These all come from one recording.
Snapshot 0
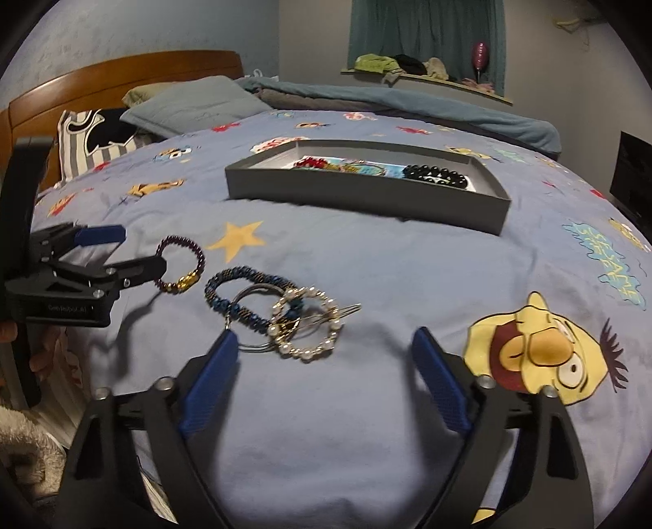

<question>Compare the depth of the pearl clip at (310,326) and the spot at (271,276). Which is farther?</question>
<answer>Farther: the spot at (271,276)</answer>
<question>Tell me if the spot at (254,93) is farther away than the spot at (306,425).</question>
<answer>Yes.</answer>
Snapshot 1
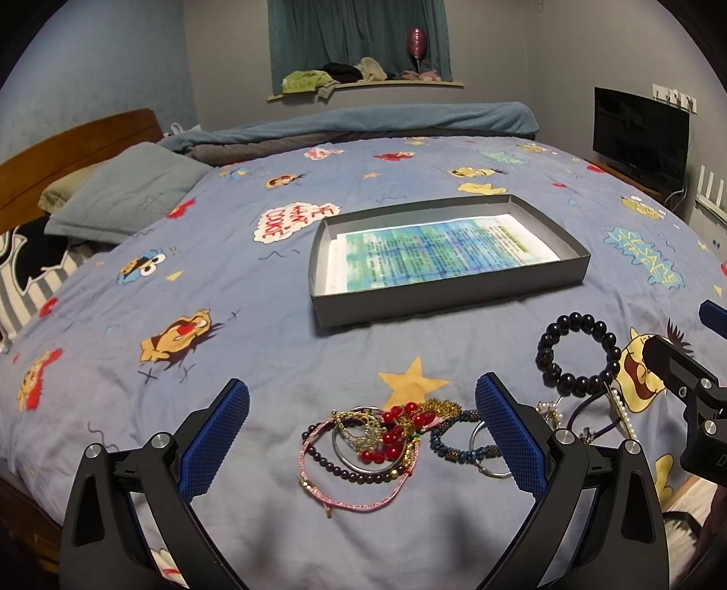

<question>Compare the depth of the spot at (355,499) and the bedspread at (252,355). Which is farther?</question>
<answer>I'd go with the bedspread at (252,355).</answer>
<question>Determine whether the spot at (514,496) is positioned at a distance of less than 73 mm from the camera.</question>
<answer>No.</answer>
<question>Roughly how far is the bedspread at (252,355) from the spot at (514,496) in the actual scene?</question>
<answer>roughly 237 mm</answer>
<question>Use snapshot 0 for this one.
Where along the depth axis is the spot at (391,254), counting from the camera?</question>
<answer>Its depth is about 167 mm.</answer>
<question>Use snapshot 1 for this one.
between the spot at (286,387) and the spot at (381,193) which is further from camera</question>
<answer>The spot at (381,193) is the farther one.</answer>
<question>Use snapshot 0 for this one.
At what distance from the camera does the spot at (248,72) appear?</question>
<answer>Approximately 1576 mm.</answer>
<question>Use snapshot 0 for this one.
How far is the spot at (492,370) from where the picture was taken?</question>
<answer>I'd estimate 99 mm.</answer>
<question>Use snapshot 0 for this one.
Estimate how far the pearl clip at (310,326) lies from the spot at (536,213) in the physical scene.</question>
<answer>The distance is about 316 mm.</answer>
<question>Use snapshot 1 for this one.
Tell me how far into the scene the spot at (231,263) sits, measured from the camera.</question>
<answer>384 mm.</answer>
